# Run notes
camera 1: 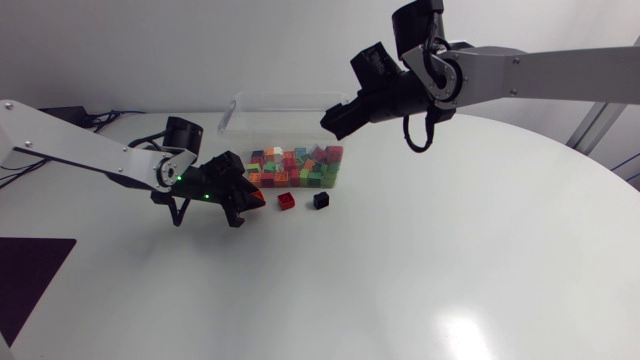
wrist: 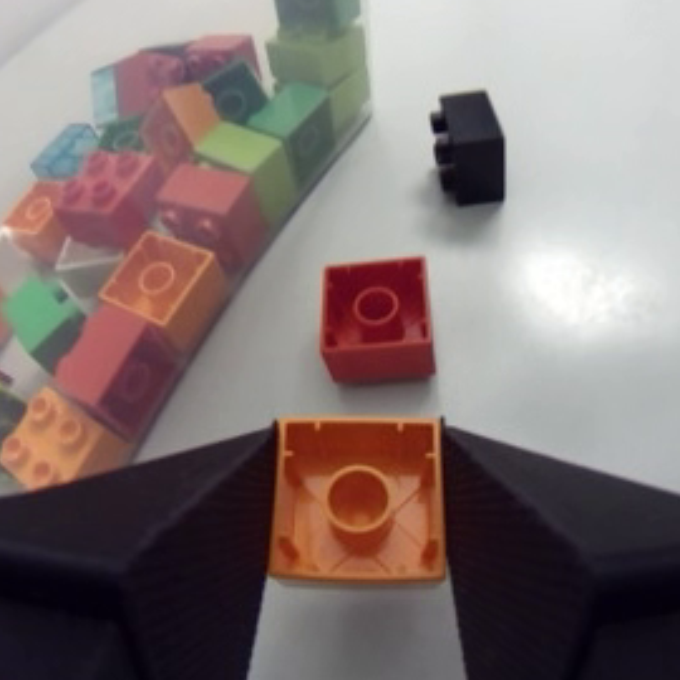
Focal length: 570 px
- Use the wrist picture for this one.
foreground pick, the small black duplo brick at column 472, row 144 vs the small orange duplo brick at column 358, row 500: The small orange duplo brick.
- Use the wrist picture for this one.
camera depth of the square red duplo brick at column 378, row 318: 17cm.
